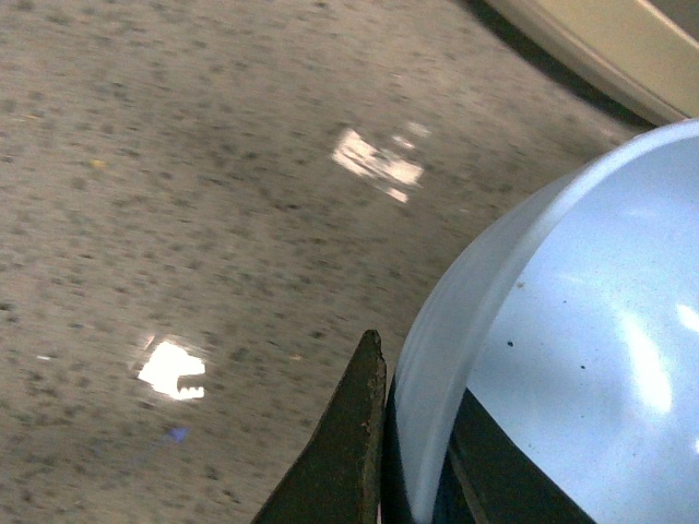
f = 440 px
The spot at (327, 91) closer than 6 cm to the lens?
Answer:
no
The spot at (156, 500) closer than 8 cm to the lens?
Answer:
no
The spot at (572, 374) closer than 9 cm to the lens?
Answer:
no
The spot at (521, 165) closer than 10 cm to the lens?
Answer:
no
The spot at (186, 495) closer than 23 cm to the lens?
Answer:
yes
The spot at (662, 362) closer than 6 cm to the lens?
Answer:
no
